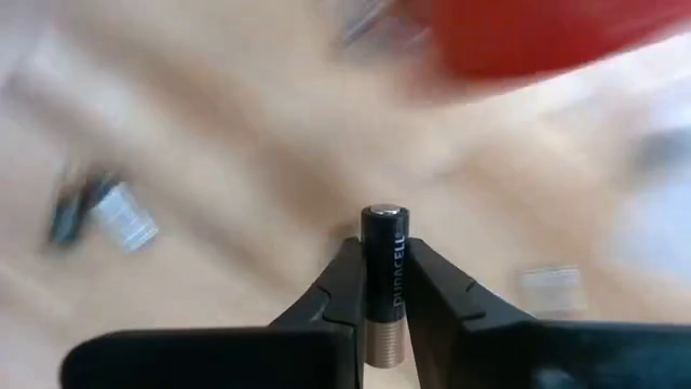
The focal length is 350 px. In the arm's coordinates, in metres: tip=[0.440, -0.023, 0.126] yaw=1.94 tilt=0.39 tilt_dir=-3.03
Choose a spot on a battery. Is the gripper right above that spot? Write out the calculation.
Battery: at (384, 286)
Spot straight below the gripper: (385, 254)
Offset right in the image ~ -0.004 m
Offset up in the image ~ -0.007 m
Image right, in the arm's axes = (cos(yaw), sin(yaw)) = (cos(1.94), sin(1.94)) = (-0.361, 0.933)
Image up, in the arm's axes = (-sin(yaw), cos(yaw)) = (-0.933, -0.361)
Move = offset right * image right + offset up * image up = -0.004 * (-0.361, 0.933) + (-0.007) * (-0.933, -0.361) = (0.008, -0.001) m
Target = tip + move = (0.440, -0.023) + (0.008, -0.001) = (0.448, -0.024) m
Length of the move = sqrt(0.008**2 + (-0.001)**2) = 0.008 m
Lined up (within 0.02 m)? 0.008 < 0.02, so yes
